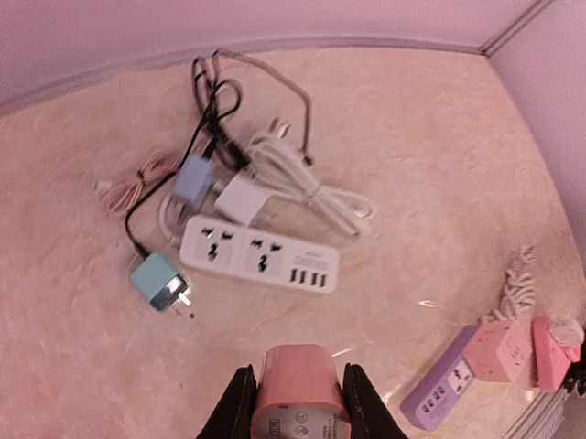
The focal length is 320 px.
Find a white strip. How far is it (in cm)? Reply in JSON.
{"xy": [259, 256], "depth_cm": 33.3}
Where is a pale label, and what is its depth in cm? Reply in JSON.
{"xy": [295, 427], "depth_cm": 6.8}
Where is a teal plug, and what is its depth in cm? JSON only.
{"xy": [157, 282], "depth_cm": 29.5}
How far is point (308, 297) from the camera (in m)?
0.366
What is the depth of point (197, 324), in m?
0.320
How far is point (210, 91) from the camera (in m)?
0.412
